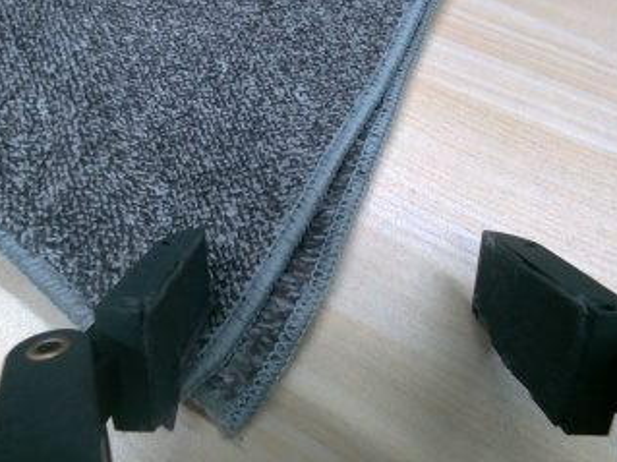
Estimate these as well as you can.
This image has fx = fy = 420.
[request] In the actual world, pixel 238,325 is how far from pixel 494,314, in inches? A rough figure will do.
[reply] 2 in
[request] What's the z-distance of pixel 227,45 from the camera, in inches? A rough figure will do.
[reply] 6 in
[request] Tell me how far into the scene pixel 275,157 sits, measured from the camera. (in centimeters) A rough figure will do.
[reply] 12 cm
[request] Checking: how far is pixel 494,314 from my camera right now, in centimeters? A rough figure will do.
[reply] 8 cm
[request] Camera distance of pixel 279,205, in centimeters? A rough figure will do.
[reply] 11 cm
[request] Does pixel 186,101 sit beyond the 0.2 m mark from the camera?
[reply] No
